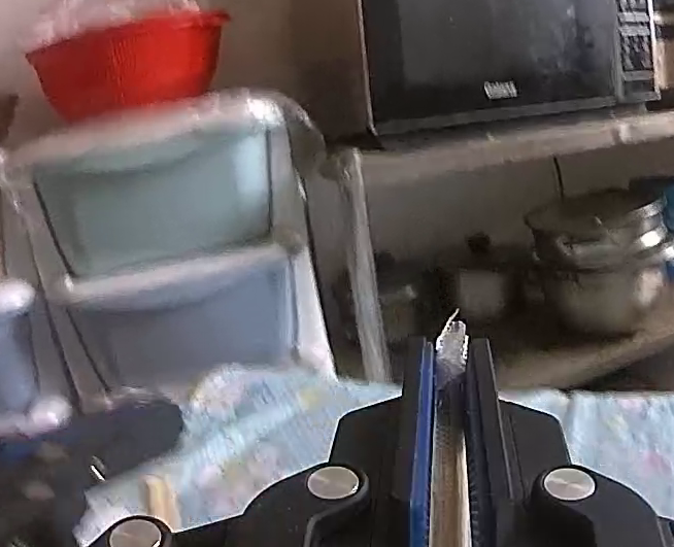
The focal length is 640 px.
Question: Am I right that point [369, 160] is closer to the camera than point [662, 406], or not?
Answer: no

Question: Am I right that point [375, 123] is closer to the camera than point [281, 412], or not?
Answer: no

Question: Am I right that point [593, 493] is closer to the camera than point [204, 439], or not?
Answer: yes

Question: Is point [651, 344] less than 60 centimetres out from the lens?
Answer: no

